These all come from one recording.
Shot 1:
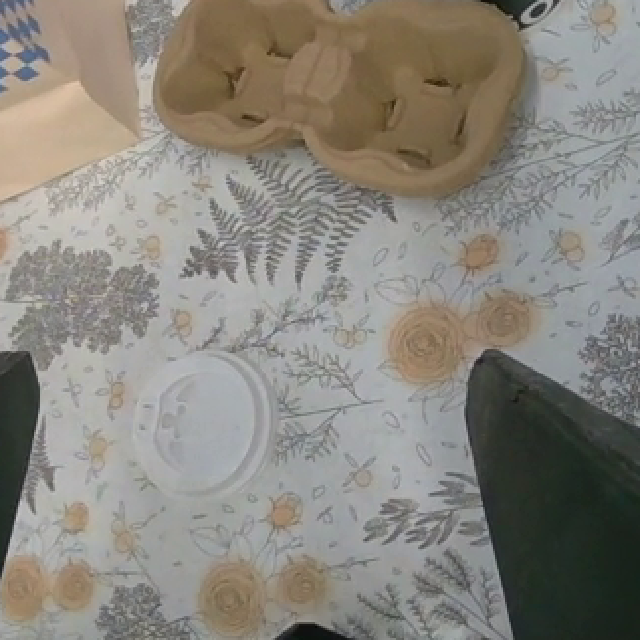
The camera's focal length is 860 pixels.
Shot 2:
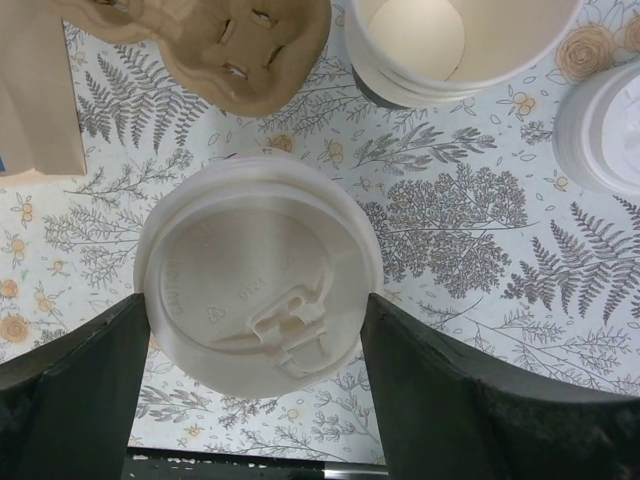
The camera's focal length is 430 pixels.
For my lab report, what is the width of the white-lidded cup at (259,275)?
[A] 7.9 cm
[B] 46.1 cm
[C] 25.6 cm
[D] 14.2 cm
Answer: A
